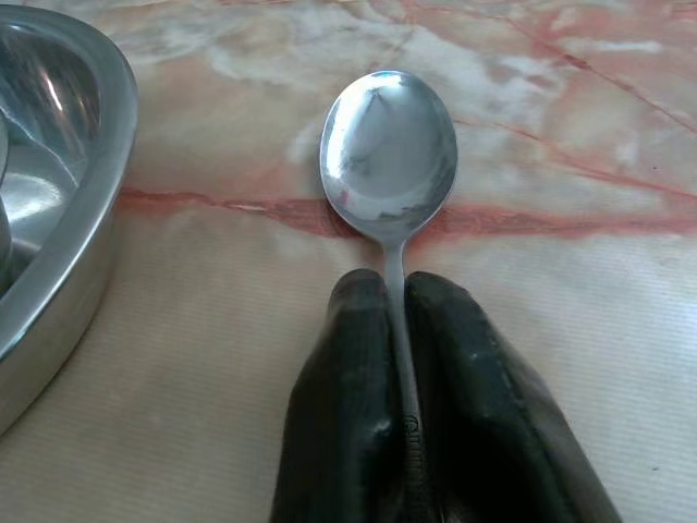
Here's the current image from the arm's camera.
Q1. What's the depth of the spoon at pixel (388,147) in this frame?
A1. ~13 cm

Q2. I need the actual distance from the spot at pixel (180,151) to the spoon at pixel (388,147), not the on-screen one.
A2. ~7 cm

Q3. Which is farther from the spot the photo was taken from, the spot at pixel (71,69) or the spot at pixel (249,70)?
A3. The spot at pixel (249,70)

Q4. From where this photo was taken, how far away is the spot at pixel (663,209)?
A4. ~12 cm

Q5. As seen in the photo, which lies farther from the camera: the spot at pixel (676,476) or the spot at pixel (288,235)?
A5. The spot at pixel (288,235)

Q6. Quick one: depth of the spot at pixel (180,151)?
A6. ~15 cm

Q7. Guess how far the spot at pixel (422,85) is from the lens.
A7. ~14 cm

Q8. The spot at pixel (663,209) is how far from the spot at pixel (71,69)?
A8. ~16 cm

